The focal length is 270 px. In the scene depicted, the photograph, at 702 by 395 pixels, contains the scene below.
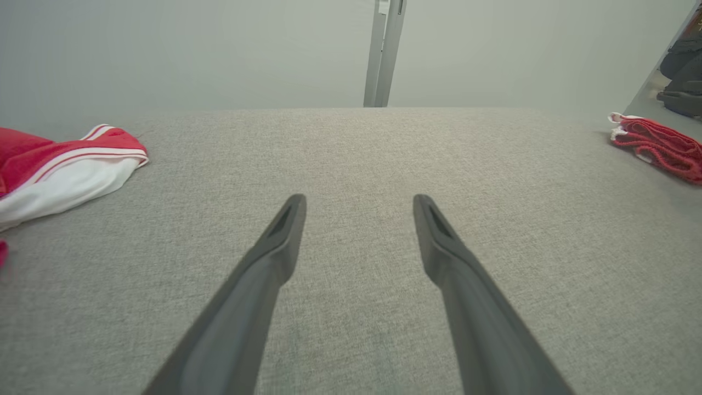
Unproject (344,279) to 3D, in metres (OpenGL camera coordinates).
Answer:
(-0.004, -0.058, -0.172)

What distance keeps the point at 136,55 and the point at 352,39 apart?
0.462 m

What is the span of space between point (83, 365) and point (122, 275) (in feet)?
0.164

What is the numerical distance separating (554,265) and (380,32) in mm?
628

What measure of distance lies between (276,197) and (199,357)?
17.6cm

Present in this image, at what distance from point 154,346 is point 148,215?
100 millimetres

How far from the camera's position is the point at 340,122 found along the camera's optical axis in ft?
1.170

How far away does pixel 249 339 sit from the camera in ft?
0.201

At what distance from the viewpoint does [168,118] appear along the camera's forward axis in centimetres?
33.1

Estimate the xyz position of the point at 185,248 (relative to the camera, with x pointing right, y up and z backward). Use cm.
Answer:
(-11.0, -4.0, -17.7)

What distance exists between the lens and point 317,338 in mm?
145

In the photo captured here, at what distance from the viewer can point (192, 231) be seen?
188 millimetres

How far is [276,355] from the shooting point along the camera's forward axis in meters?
0.137

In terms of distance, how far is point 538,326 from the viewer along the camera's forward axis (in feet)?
0.535

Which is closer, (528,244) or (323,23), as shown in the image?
(528,244)

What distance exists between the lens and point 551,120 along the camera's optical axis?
0.457 metres

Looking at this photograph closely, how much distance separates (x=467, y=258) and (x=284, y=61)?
2.149 ft

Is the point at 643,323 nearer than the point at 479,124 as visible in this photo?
Yes

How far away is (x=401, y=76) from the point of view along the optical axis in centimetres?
72.4

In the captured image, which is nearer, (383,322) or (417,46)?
(383,322)

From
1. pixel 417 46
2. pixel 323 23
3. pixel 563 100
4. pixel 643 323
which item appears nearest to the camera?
pixel 643 323

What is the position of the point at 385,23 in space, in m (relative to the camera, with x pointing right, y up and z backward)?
(0.083, 0.395, -0.632)

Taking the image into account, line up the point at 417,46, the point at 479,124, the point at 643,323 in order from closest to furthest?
the point at 643,323
the point at 479,124
the point at 417,46
